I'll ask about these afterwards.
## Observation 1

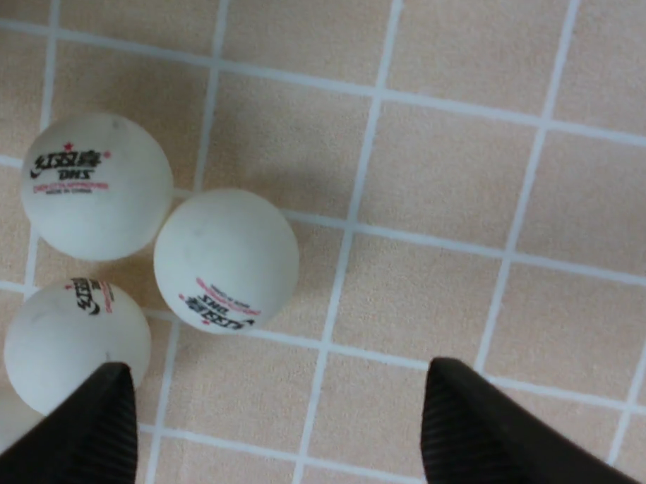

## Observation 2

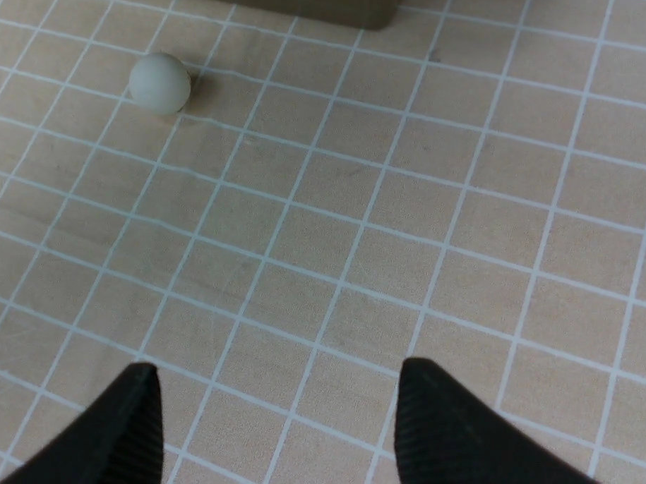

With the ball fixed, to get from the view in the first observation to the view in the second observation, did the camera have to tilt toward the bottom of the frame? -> Yes.
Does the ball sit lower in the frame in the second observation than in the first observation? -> No.
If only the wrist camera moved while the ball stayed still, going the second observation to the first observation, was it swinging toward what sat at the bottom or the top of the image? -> The top.
